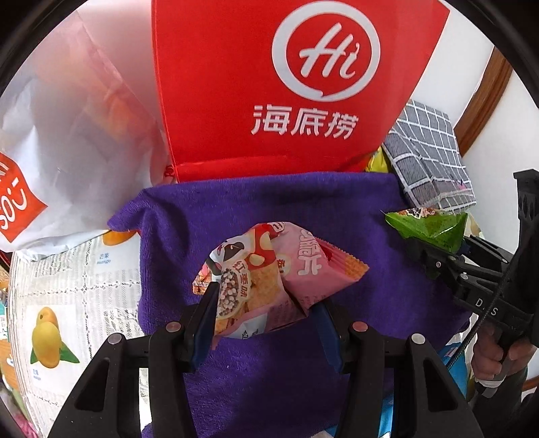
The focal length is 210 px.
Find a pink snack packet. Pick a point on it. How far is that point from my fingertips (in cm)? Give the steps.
Where the fingertips would meet: at (264, 288), depth ≈ 13.1 cm
Pink snack packet: at (272, 271), depth ≈ 9.5 cm
Forward = object depth − fingertip depth = 9.5 − 13.1 = -3.6 cm
Right of the fingertips ≈ 0.3 cm
Down from the fingertips ≈ -1.8 cm
Distance = √(forward² + right² + down²) = √((-3.6)² + 0.3² + (-1.8)²) = 4.0 cm
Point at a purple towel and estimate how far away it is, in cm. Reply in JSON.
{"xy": [272, 385], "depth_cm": 12.3}
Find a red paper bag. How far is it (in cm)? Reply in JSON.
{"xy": [292, 86], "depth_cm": 11.5}
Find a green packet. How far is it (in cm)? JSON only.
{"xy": [442, 228], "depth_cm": 12.6}
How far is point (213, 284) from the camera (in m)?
0.099
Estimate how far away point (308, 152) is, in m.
0.181
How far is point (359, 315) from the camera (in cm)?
16.3
